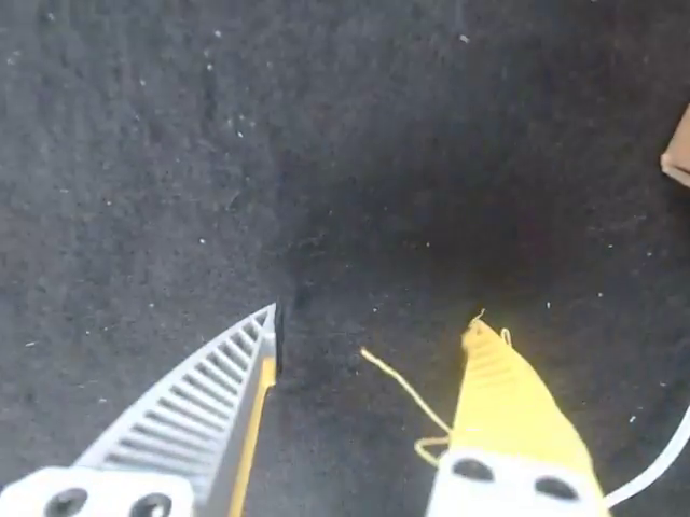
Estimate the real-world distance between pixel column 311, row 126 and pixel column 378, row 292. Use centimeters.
Estimated: 4.8 cm.
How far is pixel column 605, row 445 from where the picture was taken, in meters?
0.159 m or so.
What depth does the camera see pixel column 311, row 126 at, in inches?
It's 4.5 in away.
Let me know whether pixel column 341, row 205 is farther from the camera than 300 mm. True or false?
False
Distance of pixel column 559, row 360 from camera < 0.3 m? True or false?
True
